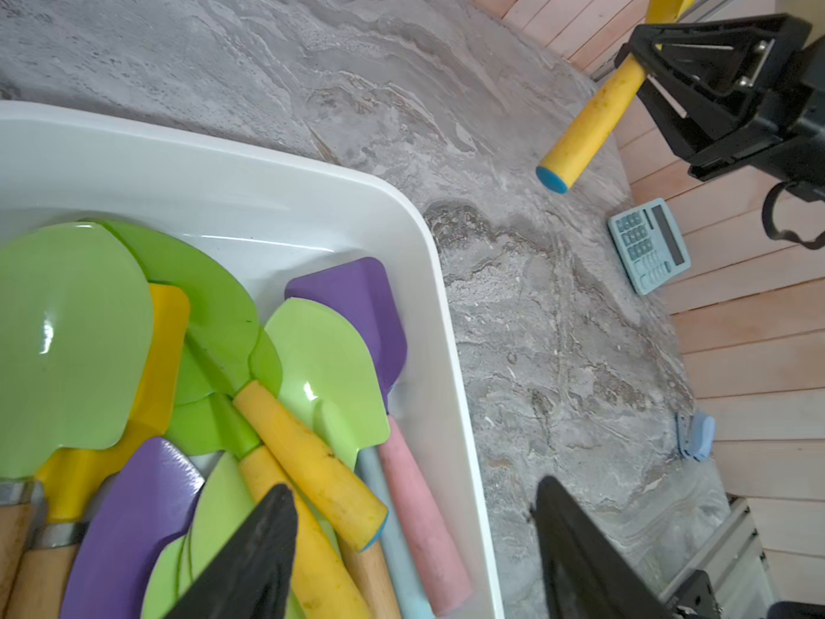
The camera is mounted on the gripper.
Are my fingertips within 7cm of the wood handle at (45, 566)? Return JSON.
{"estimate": false}
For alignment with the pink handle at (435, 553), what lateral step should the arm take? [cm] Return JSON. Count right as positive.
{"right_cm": 1.1}
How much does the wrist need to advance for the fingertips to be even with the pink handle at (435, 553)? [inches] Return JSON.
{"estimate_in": 2.6}
